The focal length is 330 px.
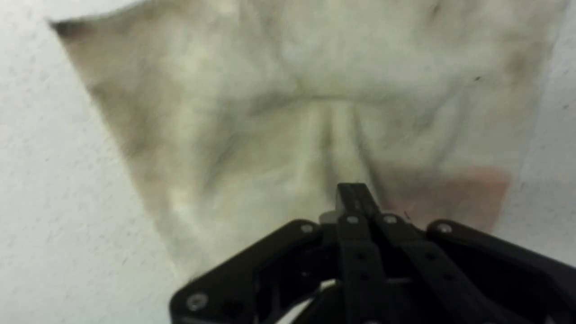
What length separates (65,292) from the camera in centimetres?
28.7

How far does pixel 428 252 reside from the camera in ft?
0.33

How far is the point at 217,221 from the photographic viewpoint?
9.96 inches

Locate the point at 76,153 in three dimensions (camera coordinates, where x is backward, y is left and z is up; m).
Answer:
(-0.238, 0.154, 0.007)

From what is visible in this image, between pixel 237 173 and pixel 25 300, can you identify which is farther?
pixel 25 300

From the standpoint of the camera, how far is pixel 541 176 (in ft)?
0.76

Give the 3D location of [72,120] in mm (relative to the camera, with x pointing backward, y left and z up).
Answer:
(-229, 150, 29)

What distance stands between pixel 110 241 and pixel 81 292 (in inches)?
2.56

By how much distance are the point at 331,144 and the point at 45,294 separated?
281 mm

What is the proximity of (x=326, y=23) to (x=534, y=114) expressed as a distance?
0.15 metres

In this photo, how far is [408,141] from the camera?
22.4cm

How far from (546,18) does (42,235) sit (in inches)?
15.13

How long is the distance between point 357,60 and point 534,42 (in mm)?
106

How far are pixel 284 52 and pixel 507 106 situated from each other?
0.486 feet

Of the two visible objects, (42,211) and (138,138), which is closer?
(138,138)

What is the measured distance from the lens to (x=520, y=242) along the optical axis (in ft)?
0.82

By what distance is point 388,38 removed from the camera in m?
0.20

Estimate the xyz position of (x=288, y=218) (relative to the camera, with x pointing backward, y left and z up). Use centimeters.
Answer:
(-24.7, 0.1, -4.2)

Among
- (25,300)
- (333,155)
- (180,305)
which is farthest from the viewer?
(25,300)

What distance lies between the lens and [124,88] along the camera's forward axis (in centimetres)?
21.9

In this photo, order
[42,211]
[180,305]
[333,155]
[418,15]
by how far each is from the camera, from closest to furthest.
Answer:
[180,305]
[418,15]
[333,155]
[42,211]

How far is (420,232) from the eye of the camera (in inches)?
4.91

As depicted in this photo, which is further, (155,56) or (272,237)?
(155,56)
